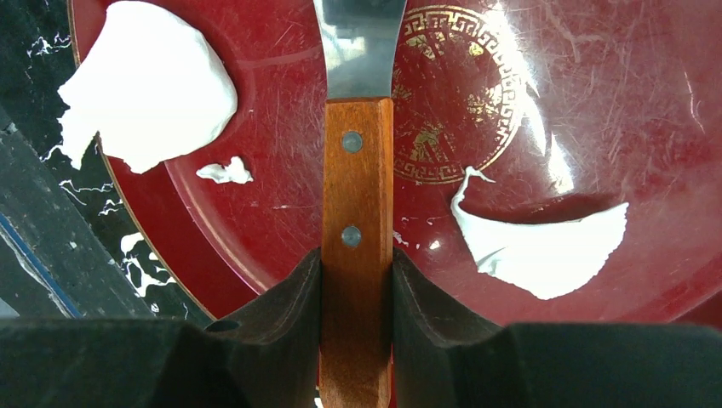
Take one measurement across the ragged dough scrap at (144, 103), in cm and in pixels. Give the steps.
Real size ≈ 6.8 cm
Opposite edges: (113, 156), (191, 27)
Apparent size = √((191 - 113)² + (156 - 27)²) = 151 px
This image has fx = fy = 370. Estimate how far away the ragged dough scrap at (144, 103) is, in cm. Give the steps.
Distance = focal length · real size / apparent size = 370 · 6.8 / 151 = 16.7 cm
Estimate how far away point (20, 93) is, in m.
0.20
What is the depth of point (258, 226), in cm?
19.1
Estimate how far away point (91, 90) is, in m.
0.15
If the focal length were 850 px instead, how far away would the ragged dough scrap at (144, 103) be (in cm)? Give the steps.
Distance = focal length · real size / apparent size = 850 · 6.8 / 151 = 38.3 cm
